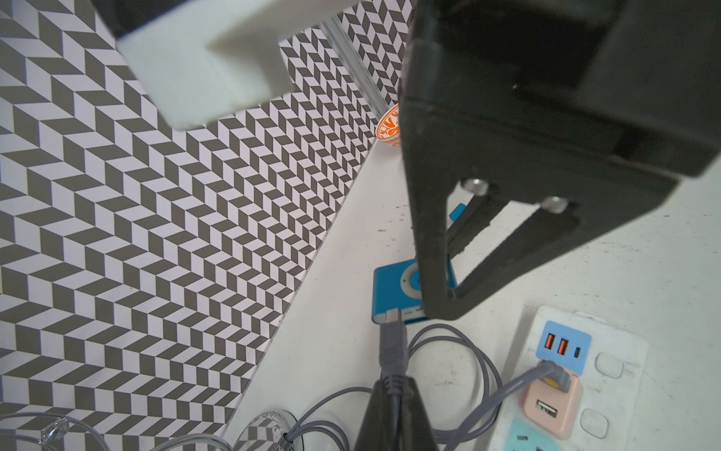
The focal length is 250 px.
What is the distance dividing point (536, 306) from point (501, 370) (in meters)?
0.072

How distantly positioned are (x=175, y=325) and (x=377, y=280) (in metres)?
0.428

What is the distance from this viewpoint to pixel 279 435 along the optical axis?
1.106ft

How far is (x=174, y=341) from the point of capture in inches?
15.56

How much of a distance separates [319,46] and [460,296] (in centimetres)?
64.5

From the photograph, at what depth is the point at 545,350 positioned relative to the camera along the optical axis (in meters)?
0.219

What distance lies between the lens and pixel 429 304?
98 mm

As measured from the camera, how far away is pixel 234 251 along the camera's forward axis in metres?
0.452

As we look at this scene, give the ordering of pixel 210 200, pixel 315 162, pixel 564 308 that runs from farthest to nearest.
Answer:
pixel 315 162
pixel 210 200
pixel 564 308

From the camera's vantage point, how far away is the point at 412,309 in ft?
0.387

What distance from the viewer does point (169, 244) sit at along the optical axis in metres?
0.384

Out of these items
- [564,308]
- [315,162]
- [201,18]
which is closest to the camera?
[201,18]

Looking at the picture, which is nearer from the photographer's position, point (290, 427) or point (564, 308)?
point (564, 308)

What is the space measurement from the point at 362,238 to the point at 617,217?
1.402ft

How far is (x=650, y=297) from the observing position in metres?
0.221

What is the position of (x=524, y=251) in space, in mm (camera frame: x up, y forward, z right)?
(-2, 80, 44)

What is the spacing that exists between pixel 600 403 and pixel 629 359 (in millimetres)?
38

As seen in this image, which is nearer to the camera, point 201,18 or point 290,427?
point 201,18

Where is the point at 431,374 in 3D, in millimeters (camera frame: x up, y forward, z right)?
(-141, 290, 55)

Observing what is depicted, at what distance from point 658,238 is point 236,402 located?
2.106 ft

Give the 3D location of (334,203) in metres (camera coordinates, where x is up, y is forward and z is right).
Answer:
(0.087, 0.605, -0.116)

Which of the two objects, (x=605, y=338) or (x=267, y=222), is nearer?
(x=605, y=338)

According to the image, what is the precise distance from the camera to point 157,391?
38.2 centimetres
